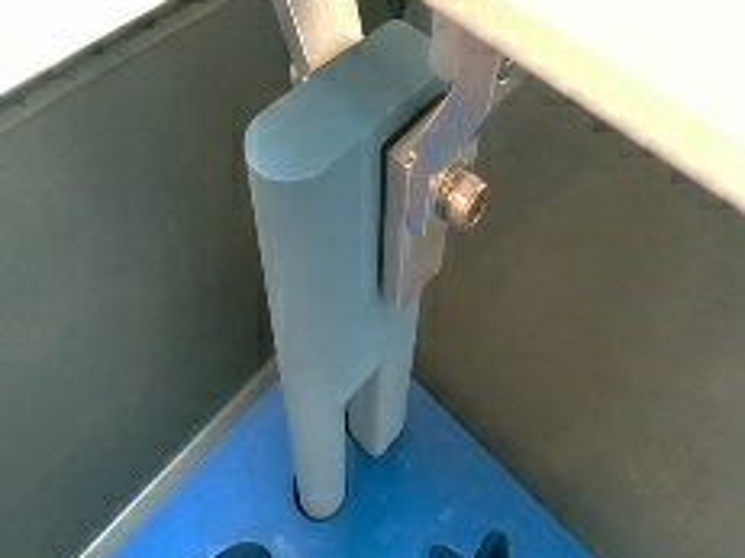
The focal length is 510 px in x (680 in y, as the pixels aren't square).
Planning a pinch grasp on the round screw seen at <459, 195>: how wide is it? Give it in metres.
0.011 m
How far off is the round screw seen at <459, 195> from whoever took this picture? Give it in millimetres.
114 mm
